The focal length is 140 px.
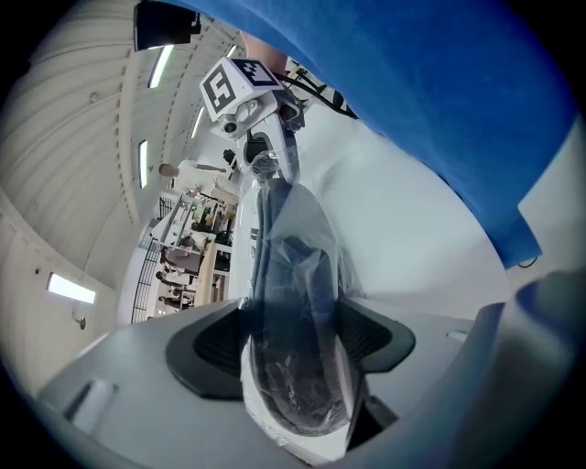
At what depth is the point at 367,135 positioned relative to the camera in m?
0.187

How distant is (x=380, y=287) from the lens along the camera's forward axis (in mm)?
125

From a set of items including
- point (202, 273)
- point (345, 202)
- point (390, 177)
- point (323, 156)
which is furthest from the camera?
point (202, 273)

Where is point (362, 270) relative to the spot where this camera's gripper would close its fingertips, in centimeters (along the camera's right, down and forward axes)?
(7.5, -0.7, 3.8)

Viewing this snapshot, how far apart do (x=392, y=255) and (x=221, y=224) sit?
4887mm

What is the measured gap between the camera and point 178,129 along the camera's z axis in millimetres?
2990

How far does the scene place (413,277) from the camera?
0.102 meters

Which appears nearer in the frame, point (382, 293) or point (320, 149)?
point (382, 293)

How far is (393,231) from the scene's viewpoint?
0.131 metres

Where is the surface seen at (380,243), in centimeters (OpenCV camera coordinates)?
(10.0, 1.4, 13.9)

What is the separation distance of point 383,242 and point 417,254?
0.038 metres

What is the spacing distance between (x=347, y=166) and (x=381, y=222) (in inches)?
4.62

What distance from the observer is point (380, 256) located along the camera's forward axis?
13.5 cm

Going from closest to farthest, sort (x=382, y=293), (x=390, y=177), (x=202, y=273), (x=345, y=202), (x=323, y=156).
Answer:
(x=382, y=293)
(x=390, y=177)
(x=345, y=202)
(x=323, y=156)
(x=202, y=273)

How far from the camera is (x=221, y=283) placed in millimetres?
3273

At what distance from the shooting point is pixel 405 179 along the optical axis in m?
0.130

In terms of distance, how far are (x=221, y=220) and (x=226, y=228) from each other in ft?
1.292

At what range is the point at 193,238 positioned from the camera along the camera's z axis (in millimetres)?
2694

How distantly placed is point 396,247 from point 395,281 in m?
0.035

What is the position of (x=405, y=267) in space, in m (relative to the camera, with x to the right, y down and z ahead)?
(0.113, 0.036, 0.111)

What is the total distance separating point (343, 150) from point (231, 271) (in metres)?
0.551

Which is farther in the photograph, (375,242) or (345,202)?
(345,202)

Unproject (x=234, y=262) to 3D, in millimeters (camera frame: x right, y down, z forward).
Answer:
(-229, 128, 530)

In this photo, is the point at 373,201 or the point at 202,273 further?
the point at 202,273

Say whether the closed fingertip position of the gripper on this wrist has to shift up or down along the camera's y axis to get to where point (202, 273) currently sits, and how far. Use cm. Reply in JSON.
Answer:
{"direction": "down", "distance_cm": 45.5}

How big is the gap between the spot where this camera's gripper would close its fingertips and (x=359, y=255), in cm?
9.1
